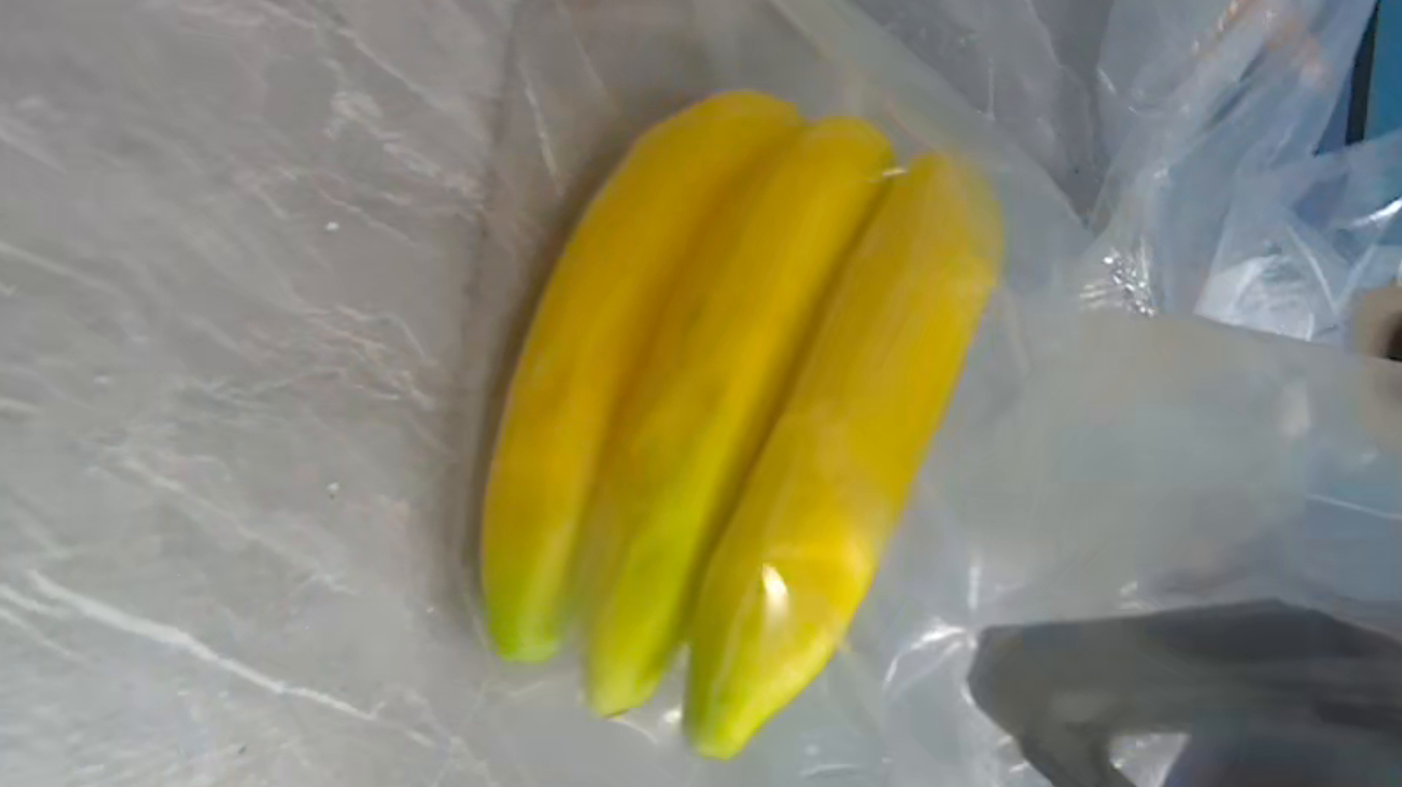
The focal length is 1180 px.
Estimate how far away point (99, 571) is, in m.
0.216
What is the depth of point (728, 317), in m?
0.258
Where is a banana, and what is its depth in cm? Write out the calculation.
Location: (717, 412)
Edge pixels: (588, 668), (832, 120)
Size in pixels = sqrt((832 - 588)**2 + (668 - 120)**2) = 600 px
True size ~ 13.1 cm
Distance = focal length * true size / size in pixels = 1180 * 13.1 / 600 = 25.8 cm
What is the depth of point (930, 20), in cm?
42.7
